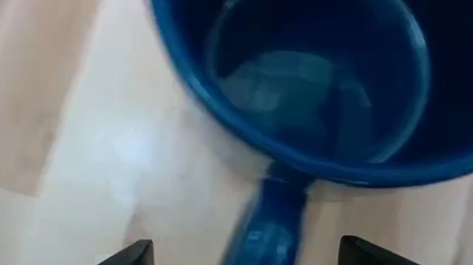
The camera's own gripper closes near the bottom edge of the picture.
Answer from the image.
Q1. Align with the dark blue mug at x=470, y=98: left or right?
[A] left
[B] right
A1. [B]

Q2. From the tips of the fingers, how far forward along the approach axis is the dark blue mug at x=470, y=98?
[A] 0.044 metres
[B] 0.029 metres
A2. [B]

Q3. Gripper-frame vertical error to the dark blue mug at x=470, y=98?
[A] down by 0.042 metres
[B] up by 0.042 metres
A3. [B]

